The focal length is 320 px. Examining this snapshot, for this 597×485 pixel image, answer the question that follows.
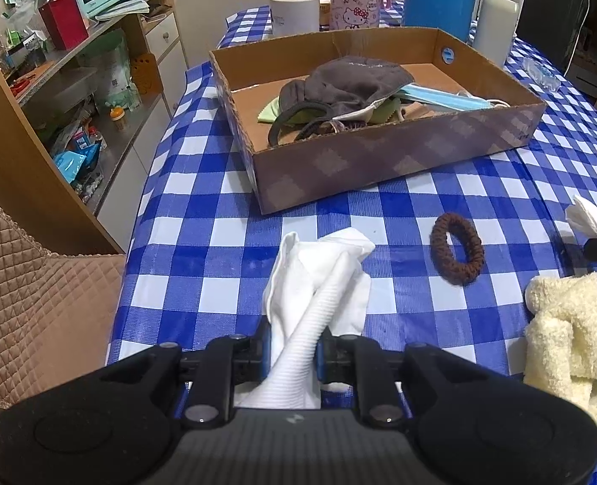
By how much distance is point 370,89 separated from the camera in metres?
0.270

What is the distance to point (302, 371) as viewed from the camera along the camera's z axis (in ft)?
0.346

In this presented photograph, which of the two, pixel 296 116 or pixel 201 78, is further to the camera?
pixel 201 78

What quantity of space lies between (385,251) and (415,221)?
0.040m

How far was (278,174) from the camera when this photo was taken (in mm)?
215

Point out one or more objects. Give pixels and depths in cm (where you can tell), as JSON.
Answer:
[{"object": "white ribbed sock", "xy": [319, 274], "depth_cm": 13.4}, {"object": "brown hair tie", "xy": [457, 249]}, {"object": "cream fluffy cloth", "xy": [573, 329]}, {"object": "cardboard box", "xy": [387, 164], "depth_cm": 24.5}, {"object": "padded chair", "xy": [28, 308], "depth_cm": 54.0}]

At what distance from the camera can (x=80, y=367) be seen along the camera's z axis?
0.475 m

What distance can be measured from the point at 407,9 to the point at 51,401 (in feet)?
2.023

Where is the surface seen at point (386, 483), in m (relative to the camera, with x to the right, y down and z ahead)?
(0.015, 0.040, 0.040)

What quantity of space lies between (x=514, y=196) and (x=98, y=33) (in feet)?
3.004

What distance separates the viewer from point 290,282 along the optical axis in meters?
0.131

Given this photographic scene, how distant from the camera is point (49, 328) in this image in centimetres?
51.6

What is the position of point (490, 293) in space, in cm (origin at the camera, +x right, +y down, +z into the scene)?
(14.6, 3.9, 20.7)

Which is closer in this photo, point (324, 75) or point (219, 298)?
point (219, 298)

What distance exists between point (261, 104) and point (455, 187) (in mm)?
228

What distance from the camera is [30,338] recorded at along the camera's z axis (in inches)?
19.70

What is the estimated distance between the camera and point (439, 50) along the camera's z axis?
14.96 inches

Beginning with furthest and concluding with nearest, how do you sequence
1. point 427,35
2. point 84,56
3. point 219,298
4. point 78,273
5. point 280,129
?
point 84,56
point 78,273
point 427,35
point 280,129
point 219,298
